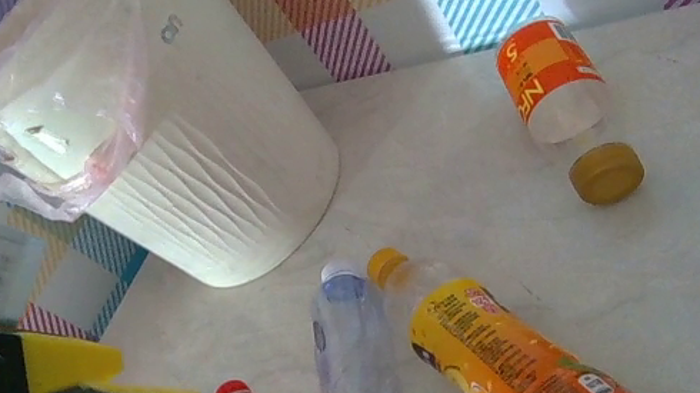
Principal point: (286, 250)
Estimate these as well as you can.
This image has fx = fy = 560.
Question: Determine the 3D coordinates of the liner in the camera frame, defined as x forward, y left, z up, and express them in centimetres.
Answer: (39.4, 16.5, 10.1)

